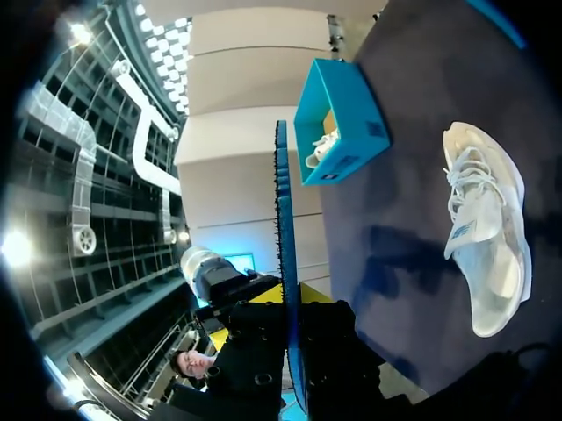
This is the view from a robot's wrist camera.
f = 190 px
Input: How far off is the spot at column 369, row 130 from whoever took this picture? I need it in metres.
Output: 0.367 metres.
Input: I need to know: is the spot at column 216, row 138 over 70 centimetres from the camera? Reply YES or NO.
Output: YES.
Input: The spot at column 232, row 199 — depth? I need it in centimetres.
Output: 174.7 centimetres.
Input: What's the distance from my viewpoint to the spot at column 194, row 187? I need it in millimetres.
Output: 1624 millimetres.
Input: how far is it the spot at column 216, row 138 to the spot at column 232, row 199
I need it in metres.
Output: 0.650 metres.
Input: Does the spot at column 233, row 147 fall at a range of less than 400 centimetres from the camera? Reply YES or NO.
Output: YES.
